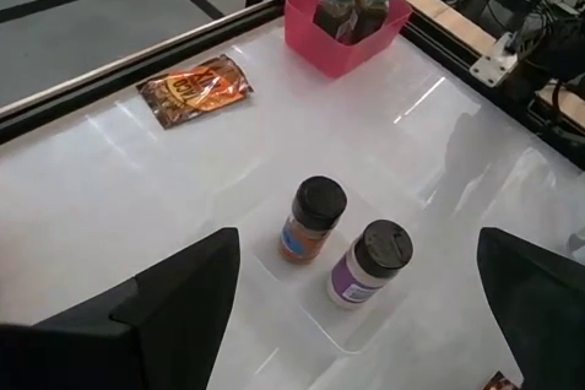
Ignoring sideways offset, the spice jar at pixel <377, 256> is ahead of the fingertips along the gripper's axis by 7.2 inches.
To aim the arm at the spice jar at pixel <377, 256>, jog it 1.2 inches right and 4.4 inches down.
